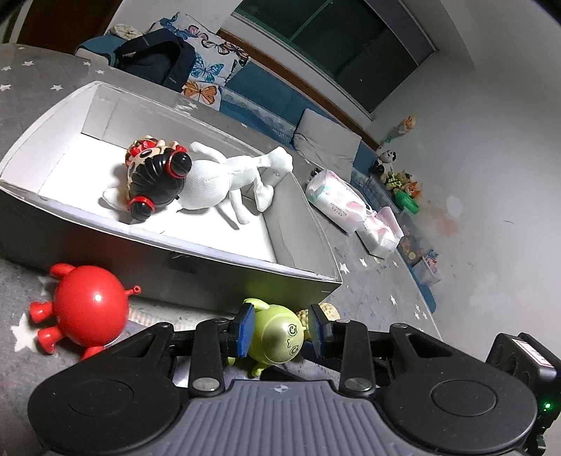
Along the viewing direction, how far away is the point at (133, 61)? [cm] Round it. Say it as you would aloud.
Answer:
Eighty centimetres
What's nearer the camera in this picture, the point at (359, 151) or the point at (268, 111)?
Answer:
The point at (268, 111)
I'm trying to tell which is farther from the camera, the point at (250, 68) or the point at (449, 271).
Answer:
The point at (449, 271)
